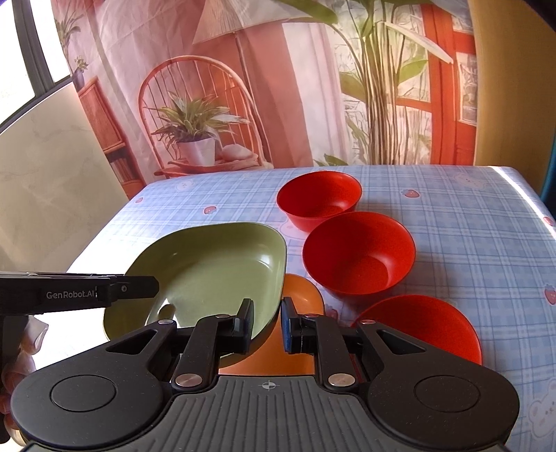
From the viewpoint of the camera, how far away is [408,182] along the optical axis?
40.2cm

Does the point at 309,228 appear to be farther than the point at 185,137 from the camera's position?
No

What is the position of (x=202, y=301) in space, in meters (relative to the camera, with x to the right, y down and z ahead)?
(-0.047, 0.043, 0.186)

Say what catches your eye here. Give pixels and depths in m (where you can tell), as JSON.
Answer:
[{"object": "green squarish plate", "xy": [208, 274], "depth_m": 0.204}, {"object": "orange plate", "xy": [299, 299]}]

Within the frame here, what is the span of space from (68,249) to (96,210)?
0.789 ft

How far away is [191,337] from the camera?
7.8cm

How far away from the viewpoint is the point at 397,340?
7.4 cm

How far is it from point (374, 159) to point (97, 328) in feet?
2.133

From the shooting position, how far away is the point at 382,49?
0.363 m

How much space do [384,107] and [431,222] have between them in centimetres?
28.9

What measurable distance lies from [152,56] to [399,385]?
818 mm

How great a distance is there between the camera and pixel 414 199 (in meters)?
0.364

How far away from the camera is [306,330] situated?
0.093 meters

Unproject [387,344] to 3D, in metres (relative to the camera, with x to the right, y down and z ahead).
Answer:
(0.041, 0.034, 0.077)

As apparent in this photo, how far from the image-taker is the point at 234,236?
208 mm

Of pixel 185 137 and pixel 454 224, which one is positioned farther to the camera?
pixel 185 137

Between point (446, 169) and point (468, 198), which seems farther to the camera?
point (446, 169)

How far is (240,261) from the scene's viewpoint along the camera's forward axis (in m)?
0.205
